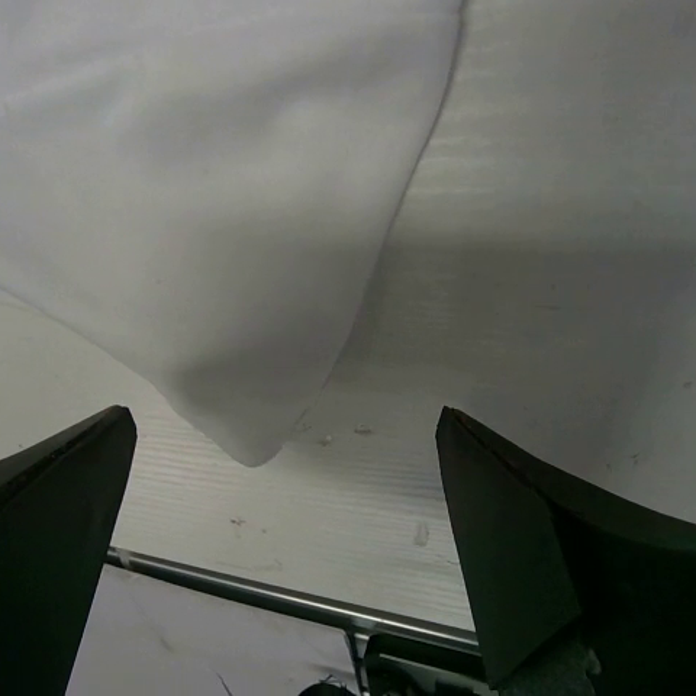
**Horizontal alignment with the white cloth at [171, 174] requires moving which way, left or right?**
left

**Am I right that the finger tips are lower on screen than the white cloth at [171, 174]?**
yes

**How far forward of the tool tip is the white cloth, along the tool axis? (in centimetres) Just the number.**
4.9

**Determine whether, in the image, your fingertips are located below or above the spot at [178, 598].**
above

